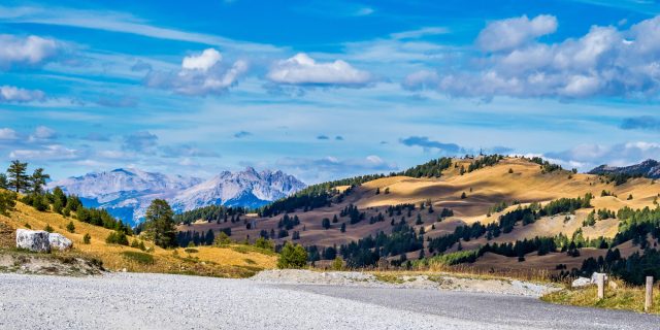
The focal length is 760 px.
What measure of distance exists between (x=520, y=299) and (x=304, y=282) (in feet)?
63.4

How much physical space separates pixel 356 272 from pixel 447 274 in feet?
28.7

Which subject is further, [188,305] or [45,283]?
[45,283]

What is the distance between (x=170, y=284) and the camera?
155 ft

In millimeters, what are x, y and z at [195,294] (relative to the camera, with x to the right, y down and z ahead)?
(-6826, 6565, 38438)

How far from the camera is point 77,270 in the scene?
49.3 metres

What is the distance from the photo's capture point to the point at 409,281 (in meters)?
67.1

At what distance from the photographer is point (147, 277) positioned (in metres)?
53.8

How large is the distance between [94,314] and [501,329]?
52.6ft

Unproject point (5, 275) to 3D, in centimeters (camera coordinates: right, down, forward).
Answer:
(-1827, 624, 4269)

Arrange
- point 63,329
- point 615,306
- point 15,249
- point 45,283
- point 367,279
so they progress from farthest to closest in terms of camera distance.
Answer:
point 367,279 → point 15,249 → point 615,306 → point 45,283 → point 63,329

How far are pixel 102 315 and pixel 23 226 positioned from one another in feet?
185

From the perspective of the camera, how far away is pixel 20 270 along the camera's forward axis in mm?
47531

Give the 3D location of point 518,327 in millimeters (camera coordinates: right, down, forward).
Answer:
(8056, 6952, 32438)

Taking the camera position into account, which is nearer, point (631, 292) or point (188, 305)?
point (188, 305)

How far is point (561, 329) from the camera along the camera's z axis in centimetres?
3241

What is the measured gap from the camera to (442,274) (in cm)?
7188

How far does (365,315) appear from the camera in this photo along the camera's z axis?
1351 inches

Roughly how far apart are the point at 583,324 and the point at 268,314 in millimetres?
14837

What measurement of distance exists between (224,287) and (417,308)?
13883 mm

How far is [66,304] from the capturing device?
27.3 m

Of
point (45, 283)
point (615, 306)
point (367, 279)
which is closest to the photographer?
point (45, 283)

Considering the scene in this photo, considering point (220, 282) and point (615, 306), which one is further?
point (220, 282)
